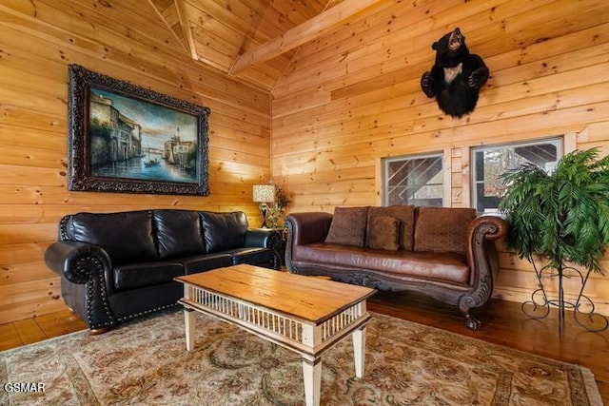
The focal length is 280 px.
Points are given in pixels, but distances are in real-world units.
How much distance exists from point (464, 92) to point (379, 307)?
234 cm

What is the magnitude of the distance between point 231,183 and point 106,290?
235 centimetres

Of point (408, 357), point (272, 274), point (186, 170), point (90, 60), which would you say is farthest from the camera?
point (186, 170)

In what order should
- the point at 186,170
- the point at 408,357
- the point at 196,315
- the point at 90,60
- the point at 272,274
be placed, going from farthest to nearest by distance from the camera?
1. the point at 186,170
2. the point at 90,60
3. the point at 196,315
4. the point at 272,274
5. the point at 408,357

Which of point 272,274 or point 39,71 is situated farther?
point 39,71

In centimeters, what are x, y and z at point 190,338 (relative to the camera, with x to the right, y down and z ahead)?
(-71, 85, 178)

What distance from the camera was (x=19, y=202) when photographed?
7.91 ft

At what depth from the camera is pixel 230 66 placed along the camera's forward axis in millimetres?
4055

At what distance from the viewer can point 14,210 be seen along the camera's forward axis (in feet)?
7.84

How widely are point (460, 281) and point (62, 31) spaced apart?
4093mm

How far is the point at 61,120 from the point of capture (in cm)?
265

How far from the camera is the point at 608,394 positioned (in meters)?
1.35

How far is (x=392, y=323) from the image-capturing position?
2189mm

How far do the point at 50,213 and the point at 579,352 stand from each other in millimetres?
4159

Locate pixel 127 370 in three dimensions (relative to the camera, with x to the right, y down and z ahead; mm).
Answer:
(-983, 927, 1565)

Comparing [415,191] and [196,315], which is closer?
[196,315]

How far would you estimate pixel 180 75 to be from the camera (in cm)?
356

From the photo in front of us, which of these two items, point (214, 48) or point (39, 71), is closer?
point (39, 71)

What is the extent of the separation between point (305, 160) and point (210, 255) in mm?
2149

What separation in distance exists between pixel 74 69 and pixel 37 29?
376 millimetres

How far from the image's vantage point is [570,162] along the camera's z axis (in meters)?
2.06

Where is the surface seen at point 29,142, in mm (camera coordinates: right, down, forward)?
(-2399, -532, 2471)

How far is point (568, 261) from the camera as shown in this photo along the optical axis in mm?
2379
